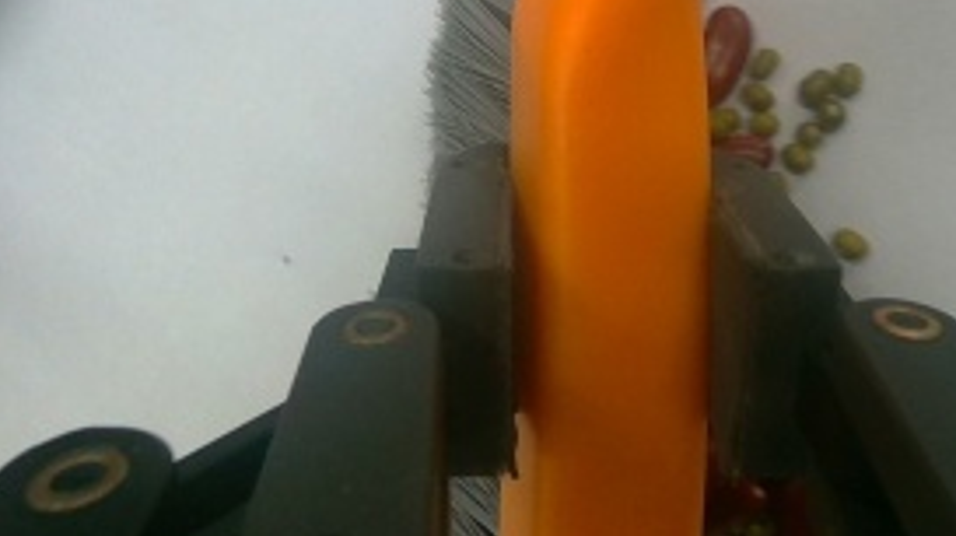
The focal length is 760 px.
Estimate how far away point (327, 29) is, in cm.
16.4
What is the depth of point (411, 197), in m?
0.153
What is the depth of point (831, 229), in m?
0.121
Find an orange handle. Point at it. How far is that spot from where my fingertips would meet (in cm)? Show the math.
Where the fingertips would meet: at (598, 261), depth ≈ 11.2 cm
Orange handle: at (604, 499), depth ≈ 8.5 cm
Ahead = object depth - fingertip depth = 8.5 - 11.2 = -2.7 cm
Right of the fingertips ≈ -0.1 cm
Down from the fingertips ≈ 2.5 cm
Total distance = √(ahead² + right² + down²) = √((-2.7)² + (-0.1)² + 2.5²) = 3.7 cm
